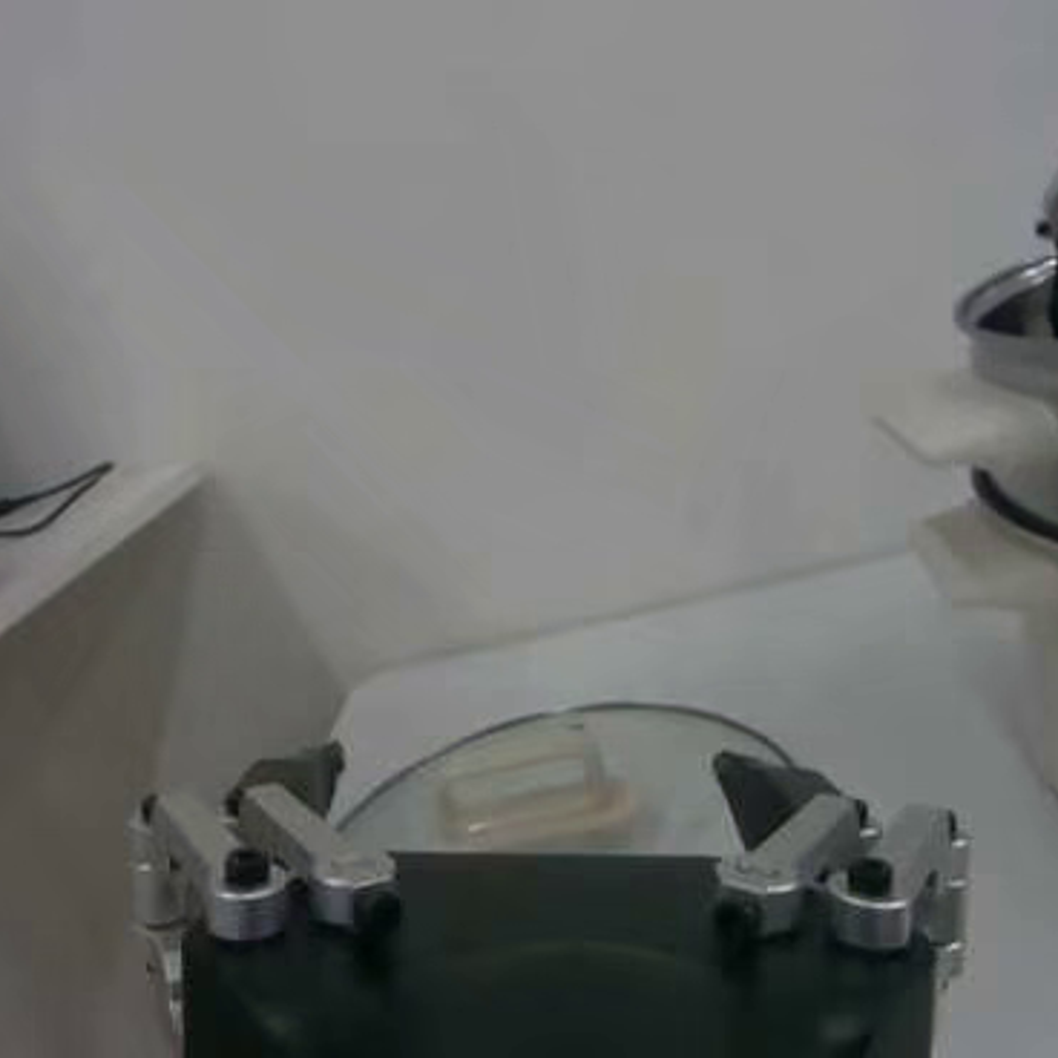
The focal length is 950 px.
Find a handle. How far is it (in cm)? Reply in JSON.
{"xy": [993, 573], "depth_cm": 35.9}
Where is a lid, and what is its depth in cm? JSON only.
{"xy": [585, 780], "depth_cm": 46.6}
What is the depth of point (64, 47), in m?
0.647
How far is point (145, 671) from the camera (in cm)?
80.1
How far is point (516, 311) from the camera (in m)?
0.668
